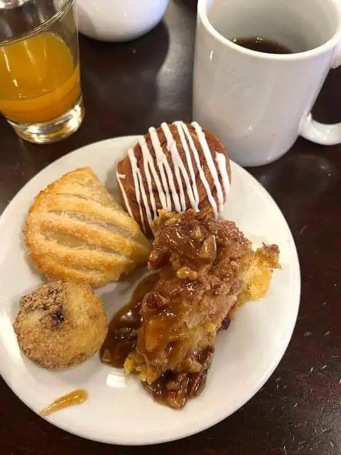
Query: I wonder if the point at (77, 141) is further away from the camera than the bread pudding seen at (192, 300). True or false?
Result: True.
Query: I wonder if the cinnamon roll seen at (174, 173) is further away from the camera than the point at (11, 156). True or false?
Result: False.
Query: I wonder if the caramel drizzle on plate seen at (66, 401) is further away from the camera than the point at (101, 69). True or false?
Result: False.
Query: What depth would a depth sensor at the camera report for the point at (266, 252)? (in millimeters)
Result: 402mm.
